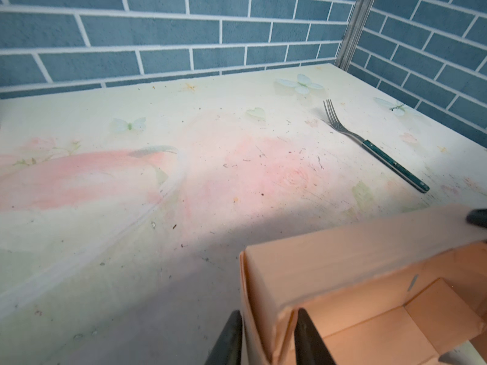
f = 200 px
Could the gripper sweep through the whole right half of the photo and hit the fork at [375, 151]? Yes
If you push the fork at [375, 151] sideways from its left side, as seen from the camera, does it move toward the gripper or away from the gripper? Away from the gripper
